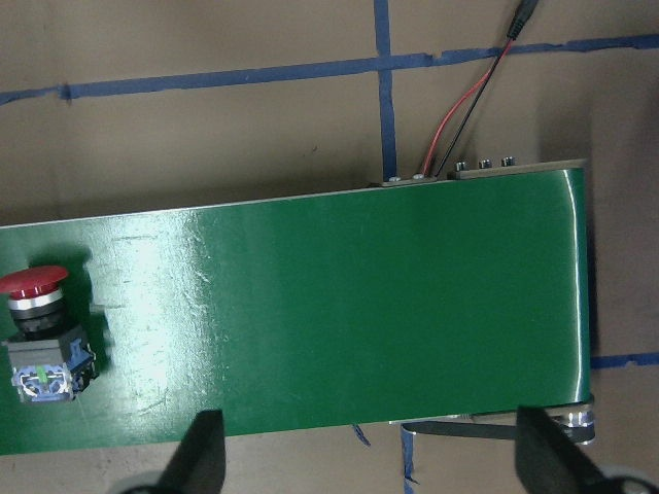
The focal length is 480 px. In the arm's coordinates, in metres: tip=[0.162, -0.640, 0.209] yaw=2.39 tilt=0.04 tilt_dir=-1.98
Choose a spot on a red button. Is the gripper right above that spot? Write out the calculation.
Red button: at (28, 283)
Spot straight below the gripper: (354, 321)
Error right in the image ≈ -0.191 m
Error up in the image ≈ 0.033 m
Image right, in the arm's axes = (cos(yaw), sin(yaw)) = (cos(2.39), sin(2.39)) = (-0.731, 0.683)
Image up, in the arm's axes = (-sin(yaw), cos(yaw)) = (-0.683, -0.731)
Move = error right · image right + error up · image up = -0.191 · (-0.731, 0.683) + 0.033 · (-0.683, -0.731) = (0.117, -0.155) m
New position = tip + move = (0.162, -0.640) + (0.117, -0.155) = (0.279, -0.795) m
Distance to move = √(0.117² + (-0.155)²) = 0.194 m
Lined up (within 0.02 m)? 0.194 ≥ 0.02, so no
